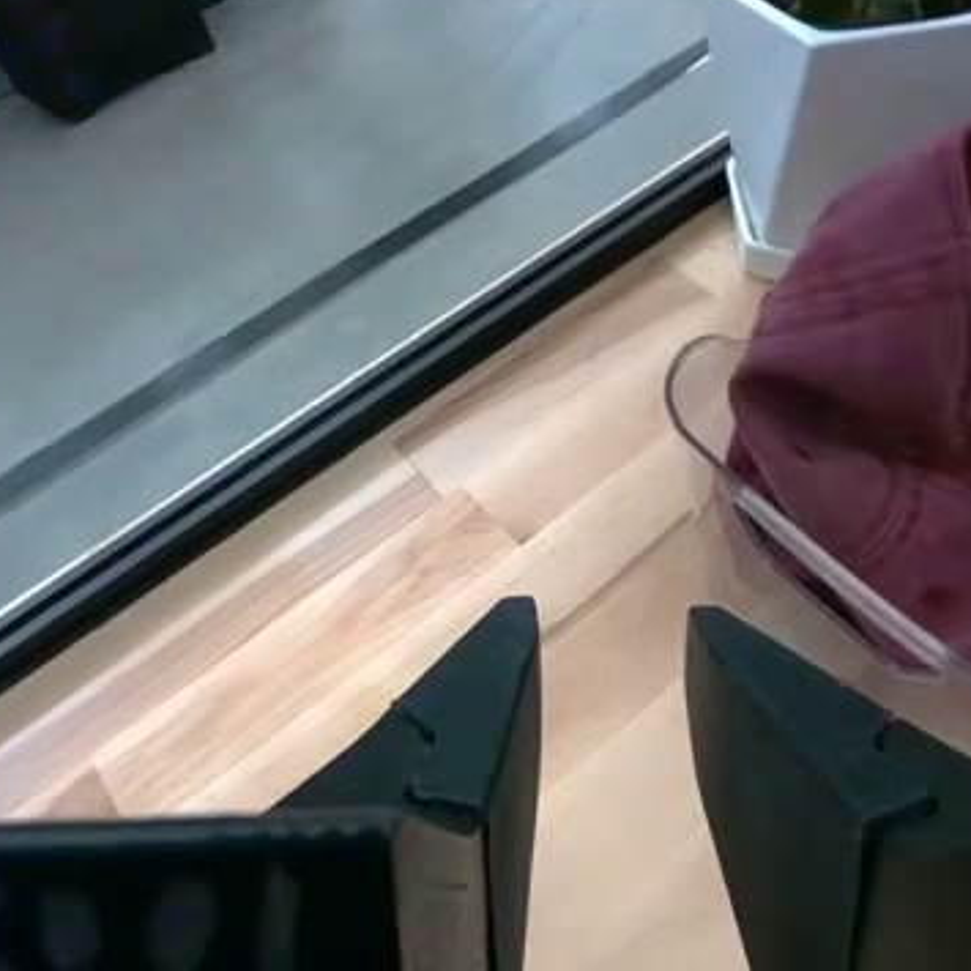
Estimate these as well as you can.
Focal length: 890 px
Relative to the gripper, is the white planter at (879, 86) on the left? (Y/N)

N

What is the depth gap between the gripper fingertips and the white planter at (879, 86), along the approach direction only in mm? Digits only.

268

